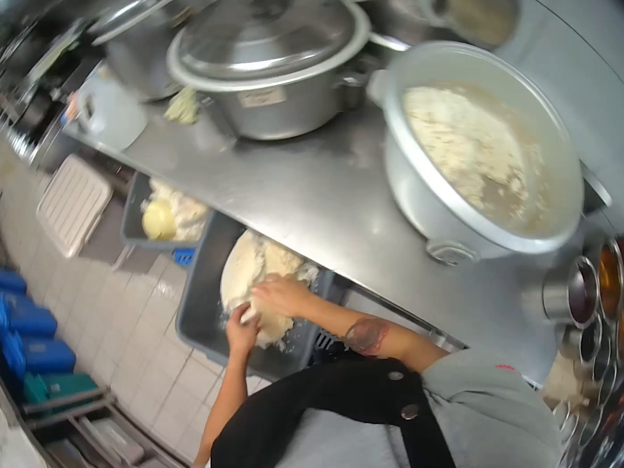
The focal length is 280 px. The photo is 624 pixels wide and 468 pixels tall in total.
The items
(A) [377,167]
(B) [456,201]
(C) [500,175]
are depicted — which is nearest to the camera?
(B) [456,201]

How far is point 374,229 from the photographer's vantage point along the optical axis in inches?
24.66

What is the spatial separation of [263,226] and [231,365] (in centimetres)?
31.8

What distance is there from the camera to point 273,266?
0.787 meters

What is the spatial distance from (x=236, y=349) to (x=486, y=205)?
0.599 meters

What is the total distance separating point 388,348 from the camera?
374 mm

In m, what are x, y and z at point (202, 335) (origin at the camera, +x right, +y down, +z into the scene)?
(-0.311, 0.290, 0.705)

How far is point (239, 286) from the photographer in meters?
0.751

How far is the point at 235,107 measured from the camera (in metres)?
0.493

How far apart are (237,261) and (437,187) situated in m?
0.608

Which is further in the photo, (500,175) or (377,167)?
(377,167)

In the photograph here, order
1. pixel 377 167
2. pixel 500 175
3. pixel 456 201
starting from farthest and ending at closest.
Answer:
pixel 377 167 > pixel 500 175 > pixel 456 201

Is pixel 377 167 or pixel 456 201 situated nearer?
pixel 456 201

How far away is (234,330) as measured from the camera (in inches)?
21.53

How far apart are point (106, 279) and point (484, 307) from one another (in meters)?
2.108

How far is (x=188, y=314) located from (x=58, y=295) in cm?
201.0

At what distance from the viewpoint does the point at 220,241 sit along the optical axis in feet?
2.521

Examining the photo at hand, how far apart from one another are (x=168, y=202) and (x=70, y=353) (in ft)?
5.692

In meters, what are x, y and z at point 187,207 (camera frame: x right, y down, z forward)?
(-0.388, -0.089, 0.800)

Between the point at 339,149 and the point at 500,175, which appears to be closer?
the point at 500,175

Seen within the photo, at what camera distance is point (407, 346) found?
358 millimetres

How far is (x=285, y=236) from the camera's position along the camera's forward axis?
0.625 metres

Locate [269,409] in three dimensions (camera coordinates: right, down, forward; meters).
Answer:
(-0.048, 0.214, 0.284)
